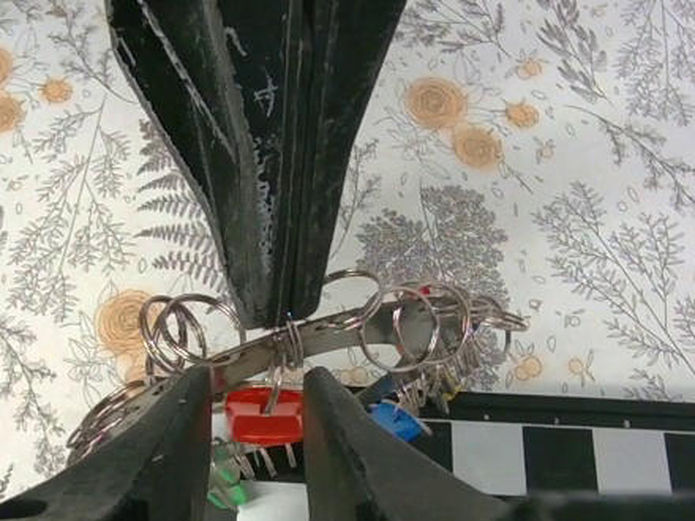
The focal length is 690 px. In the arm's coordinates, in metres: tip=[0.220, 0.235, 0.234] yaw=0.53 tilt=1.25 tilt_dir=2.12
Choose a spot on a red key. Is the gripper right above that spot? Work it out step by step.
Red key: at (259, 428)
Spot straight below the gripper: (262, 412)
Offset right in the picture ≈ -0.001 m
Offset up in the picture ≈ -0.004 m
Picture right, in the arm's axes = (cos(yaw), sin(yaw)) = (cos(0.53), sin(0.53)) = (0.863, 0.506)
Picture up, in the arm's axes = (-sin(yaw), cos(yaw)) = (-0.506, 0.863)
Move = offset right × picture right + offset up × picture up = -0.001 × (0.863, 0.506) + (-0.004) × (-0.506, 0.863) = (0.001, -0.004) m
Target = tip + move = (0.220, 0.235) + (0.001, -0.004) = (0.221, 0.231) m
Distance to move = √(0.001² + (-0.004)²) = 0.004 m
Lined up (within 0.02 m)? 0.004 < 0.02, so yes
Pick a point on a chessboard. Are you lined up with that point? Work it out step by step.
Chessboard: at (525, 444)
Spot straight below the gripper: (262, 412)
Offset right in the picture ≈ 0.125 m
Offset up in the picture ≈ 0.019 m (as if seen from straight overhead; perspective puts the point's pixel below the landing spot)
Picture right, in the arm's axes = (cos(yaw), sin(yaw)) = (cos(0.53), sin(0.53)) = (0.863, 0.506)
Picture up, in the arm's axes = (-sin(yaw), cos(yaw)) = (-0.506, 0.863)
Move = offset right × picture right + offset up × picture up = 0.125 × (0.863, 0.506) + 0.019 × (-0.506, 0.863) = (0.098, 0.080) m
Target = tip + move = (0.220, 0.235) + (0.098, 0.080) = (0.318, 0.315) m
Distance to move = √(0.098² + 0.080²) = 0.127 m
Lined up (within 0.02 m)? 0.127 ≥ 0.02, so no
